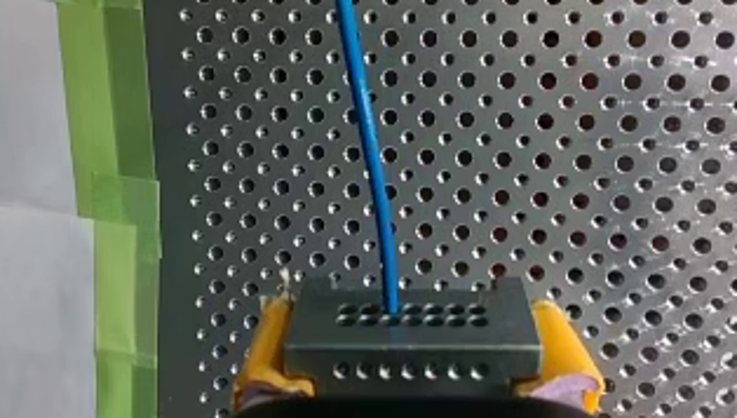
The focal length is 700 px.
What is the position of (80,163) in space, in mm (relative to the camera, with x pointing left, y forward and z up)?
(164, 414, 26)

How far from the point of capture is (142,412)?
0.44 metres

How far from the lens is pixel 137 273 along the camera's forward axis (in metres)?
0.42

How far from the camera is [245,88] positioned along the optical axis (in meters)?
0.38

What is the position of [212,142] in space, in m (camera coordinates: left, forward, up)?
(0.086, 0.397, 0.037)

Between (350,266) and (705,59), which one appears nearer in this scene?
(705,59)

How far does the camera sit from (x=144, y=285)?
42.1 centimetres

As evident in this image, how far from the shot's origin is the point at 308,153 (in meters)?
0.38

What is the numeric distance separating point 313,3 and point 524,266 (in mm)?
176

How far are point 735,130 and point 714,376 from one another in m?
0.13

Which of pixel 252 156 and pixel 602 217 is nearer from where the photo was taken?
pixel 602 217

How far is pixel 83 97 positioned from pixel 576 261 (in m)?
0.28

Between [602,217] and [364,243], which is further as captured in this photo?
[364,243]

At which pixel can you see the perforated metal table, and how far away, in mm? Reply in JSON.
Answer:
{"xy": [663, 156], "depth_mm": 345}

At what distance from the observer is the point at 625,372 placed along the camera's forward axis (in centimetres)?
37.4

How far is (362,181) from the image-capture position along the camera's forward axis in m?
0.38

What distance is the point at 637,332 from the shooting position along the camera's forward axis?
14.43 inches

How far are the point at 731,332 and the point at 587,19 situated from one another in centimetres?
17.5
